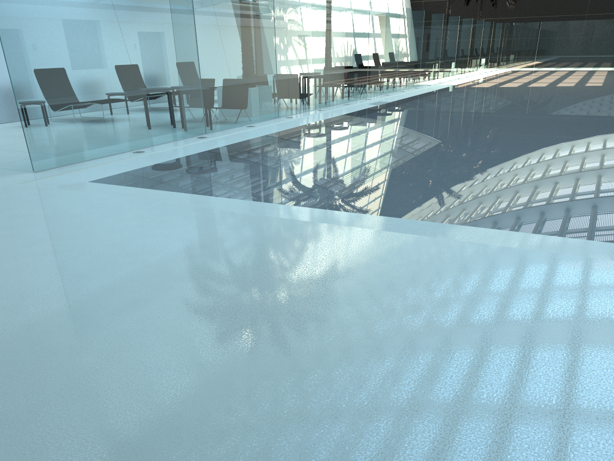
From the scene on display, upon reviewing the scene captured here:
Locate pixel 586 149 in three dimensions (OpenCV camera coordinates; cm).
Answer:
(441, -125, 882)

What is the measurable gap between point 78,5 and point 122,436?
7.62 meters

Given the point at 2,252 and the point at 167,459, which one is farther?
the point at 2,252

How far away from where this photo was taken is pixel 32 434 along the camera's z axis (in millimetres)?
2184

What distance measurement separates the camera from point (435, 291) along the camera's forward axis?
3549mm

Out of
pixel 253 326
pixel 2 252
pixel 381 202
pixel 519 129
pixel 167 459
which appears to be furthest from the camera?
pixel 519 129

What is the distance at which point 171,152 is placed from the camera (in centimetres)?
920

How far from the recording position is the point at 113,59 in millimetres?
8828

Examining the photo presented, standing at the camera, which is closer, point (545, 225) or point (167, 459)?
point (167, 459)

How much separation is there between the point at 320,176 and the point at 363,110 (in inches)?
332

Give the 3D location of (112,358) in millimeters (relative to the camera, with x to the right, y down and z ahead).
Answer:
(-1041, 679, 2784)

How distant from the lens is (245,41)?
39.1 ft

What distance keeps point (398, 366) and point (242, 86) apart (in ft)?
33.4

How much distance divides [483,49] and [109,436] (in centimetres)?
3440

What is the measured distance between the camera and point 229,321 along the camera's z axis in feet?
10.4

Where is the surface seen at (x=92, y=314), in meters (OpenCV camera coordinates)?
(-1.34, 0.52, 3.31)

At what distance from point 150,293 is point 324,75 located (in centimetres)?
1265

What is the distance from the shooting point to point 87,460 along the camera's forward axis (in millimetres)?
2021

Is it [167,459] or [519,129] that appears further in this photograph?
[519,129]

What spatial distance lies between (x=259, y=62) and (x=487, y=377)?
1097 cm

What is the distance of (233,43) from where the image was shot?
11548 mm

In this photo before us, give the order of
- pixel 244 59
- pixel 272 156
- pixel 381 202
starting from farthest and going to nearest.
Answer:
pixel 244 59 → pixel 272 156 → pixel 381 202

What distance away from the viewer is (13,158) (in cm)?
884
